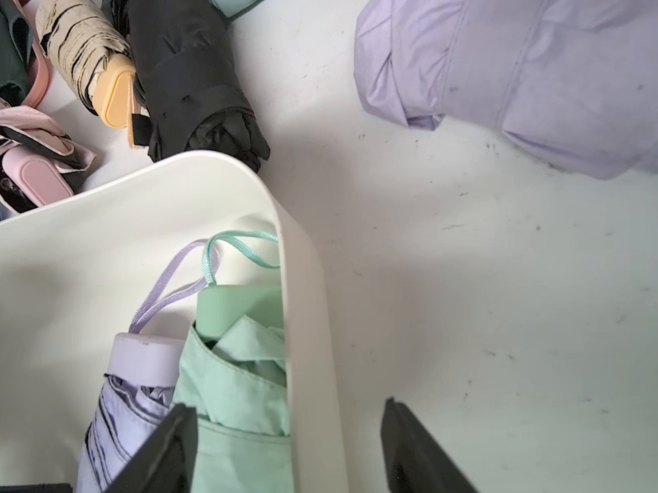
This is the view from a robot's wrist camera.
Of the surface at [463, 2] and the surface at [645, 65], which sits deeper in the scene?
The surface at [463, 2]
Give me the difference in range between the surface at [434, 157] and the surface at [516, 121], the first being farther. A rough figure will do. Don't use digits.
Thirty-three millimetres
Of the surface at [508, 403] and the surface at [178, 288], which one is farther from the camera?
The surface at [178, 288]
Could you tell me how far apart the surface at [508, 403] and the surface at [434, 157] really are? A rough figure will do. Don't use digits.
One hundred fifteen millimetres
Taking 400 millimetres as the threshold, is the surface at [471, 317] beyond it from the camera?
No
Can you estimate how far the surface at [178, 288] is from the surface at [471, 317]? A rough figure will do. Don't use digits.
One hundred seventy-four millimetres
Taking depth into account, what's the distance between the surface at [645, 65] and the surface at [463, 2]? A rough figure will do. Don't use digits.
Sixty-seven millimetres
